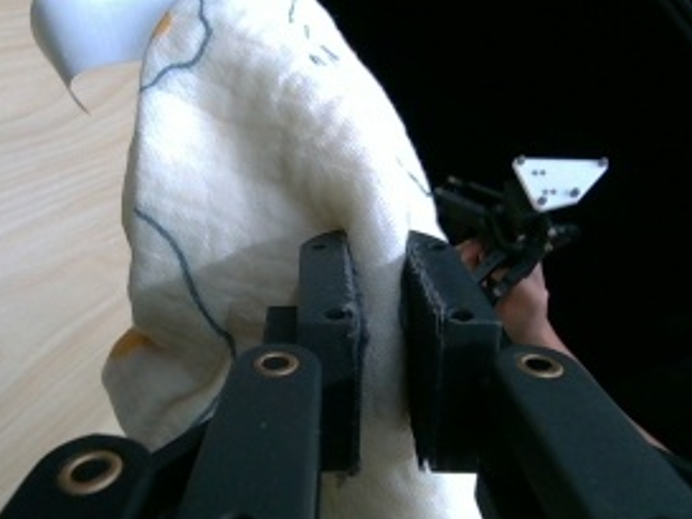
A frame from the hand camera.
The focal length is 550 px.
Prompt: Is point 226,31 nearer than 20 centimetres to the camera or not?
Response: Yep

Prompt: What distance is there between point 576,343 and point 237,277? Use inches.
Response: 56.9 inches

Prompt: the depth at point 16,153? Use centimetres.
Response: 31.6 centimetres

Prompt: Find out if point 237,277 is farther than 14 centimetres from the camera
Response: Nope

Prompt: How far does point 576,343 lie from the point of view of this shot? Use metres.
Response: 1.406 metres

